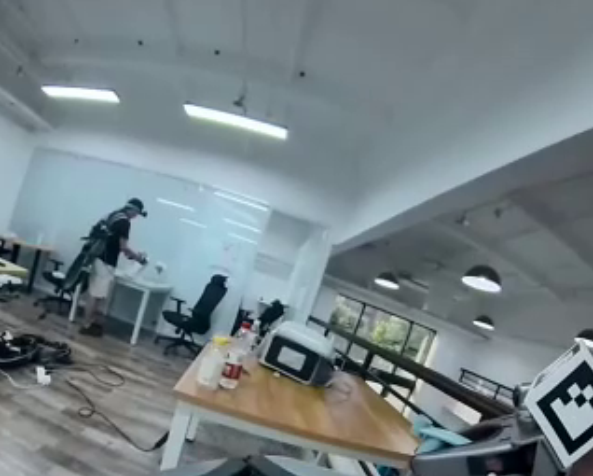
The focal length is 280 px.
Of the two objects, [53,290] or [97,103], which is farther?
[97,103]

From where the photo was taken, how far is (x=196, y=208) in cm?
428.2

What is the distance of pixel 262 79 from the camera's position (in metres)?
3.612

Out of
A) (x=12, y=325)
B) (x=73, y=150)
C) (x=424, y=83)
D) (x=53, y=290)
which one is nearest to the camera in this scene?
(x=12, y=325)

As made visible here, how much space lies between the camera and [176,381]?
2.318 m

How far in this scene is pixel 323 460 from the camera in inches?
62.41

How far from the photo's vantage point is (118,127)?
4323mm

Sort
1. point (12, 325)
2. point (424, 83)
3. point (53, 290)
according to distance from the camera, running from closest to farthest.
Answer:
point (12, 325) → point (424, 83) → point (53, 290)

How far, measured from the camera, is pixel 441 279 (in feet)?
20.802

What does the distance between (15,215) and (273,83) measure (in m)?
4.839

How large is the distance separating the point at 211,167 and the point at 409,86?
9.642 feet

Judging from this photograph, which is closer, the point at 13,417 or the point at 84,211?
the point at 13,417

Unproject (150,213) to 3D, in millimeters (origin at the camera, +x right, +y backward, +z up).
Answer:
(-2248, -4130, 461)

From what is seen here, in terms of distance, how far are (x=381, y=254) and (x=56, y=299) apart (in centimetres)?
623.5

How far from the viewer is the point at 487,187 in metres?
1.719

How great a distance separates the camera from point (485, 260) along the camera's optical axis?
588.2 cm

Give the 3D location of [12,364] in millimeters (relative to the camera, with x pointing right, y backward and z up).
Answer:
(-2077, -1301, -802)

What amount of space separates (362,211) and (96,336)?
3.668 metres

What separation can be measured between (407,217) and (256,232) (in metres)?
2.395

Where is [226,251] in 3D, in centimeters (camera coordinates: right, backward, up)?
(-105.5, -423.9, -17.8)

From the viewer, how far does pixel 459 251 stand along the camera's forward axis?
240.14 inches

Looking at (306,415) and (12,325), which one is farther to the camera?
(12,325)

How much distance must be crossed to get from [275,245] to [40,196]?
426.1cm
